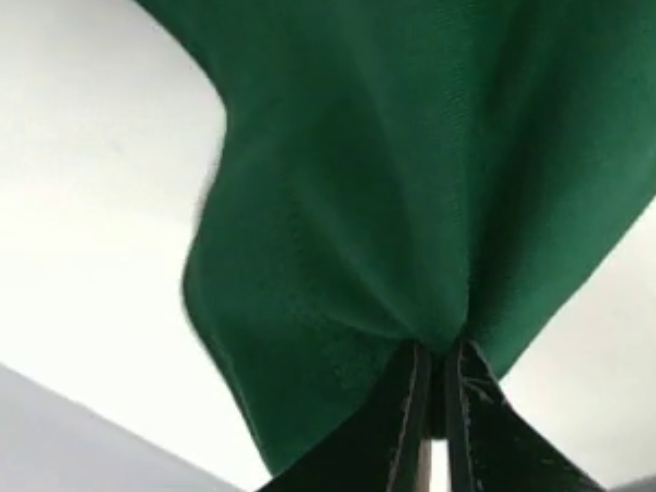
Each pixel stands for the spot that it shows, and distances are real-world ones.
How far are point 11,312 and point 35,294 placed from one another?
1.5cm

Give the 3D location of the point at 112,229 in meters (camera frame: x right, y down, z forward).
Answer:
(-0.064, -0.005, 0.269)

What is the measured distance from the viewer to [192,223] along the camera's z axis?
263 millimetres

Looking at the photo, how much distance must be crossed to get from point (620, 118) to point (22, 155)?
0.165 m

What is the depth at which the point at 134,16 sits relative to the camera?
210 mm

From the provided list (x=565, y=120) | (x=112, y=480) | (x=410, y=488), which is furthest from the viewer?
(x=112, y=480)

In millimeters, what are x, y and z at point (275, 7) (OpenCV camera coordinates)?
(-11, -52, 189)

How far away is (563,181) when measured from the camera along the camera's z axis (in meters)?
0.164

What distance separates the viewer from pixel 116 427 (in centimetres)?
36.4

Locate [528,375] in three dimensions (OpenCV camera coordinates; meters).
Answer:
(0.074, 0.048, 0.310)

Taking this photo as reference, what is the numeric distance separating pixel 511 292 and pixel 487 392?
0.051 m

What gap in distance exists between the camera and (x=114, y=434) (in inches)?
14.47

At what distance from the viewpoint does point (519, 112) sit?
0.551 ft

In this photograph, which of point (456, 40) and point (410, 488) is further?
point (456, 40)

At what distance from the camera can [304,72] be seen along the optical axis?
0.188 meters

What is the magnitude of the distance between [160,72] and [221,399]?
15.4cm

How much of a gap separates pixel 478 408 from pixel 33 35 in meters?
0.160

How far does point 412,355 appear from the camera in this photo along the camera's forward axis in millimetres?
133

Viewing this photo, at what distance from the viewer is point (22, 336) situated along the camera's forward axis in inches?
12.45

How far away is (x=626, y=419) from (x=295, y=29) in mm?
220

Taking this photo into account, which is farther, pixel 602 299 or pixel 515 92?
pixel 602 299

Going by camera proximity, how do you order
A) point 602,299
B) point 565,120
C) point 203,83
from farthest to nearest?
point 602,299 → point 203,83 → point 565,120

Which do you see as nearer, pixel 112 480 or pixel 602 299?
pixel 602 299
